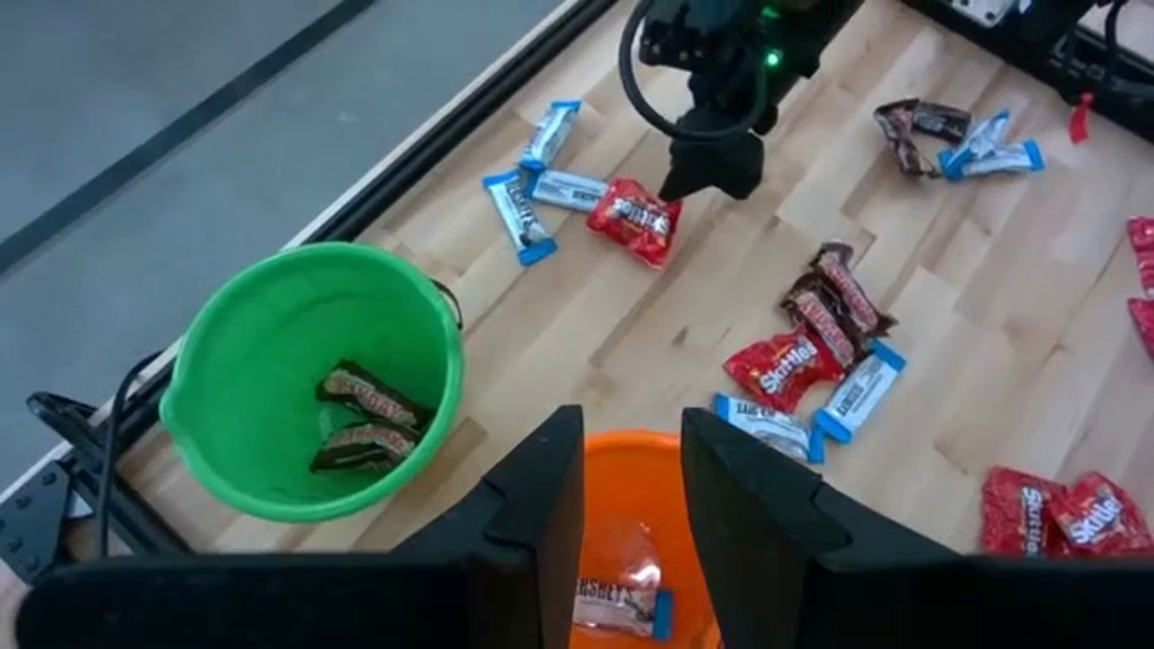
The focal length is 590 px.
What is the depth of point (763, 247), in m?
0.529
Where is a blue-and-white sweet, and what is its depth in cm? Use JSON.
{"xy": [621, 604], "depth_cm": 40.9}
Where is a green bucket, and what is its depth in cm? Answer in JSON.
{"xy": [309, 390], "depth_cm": 44.3}
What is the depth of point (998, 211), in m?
0.552
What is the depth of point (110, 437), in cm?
40.4
